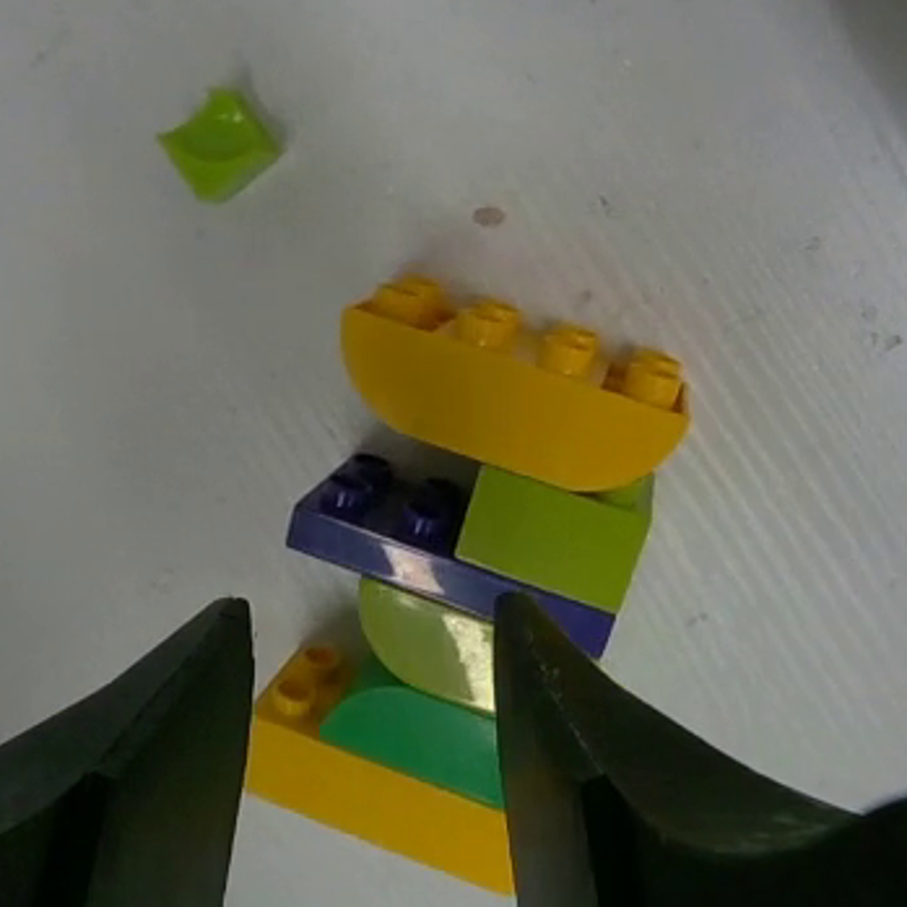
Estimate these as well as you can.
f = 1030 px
end effector advance needed to reach the purple brick seen at [365, 521] = 0.040m.
the purple brick seen at [365, 521] side-to-side offset from the jaws = Left 0.003m.
the small green brick seen at [549, 539] left-right offset from the jaws = Right 0.031m.
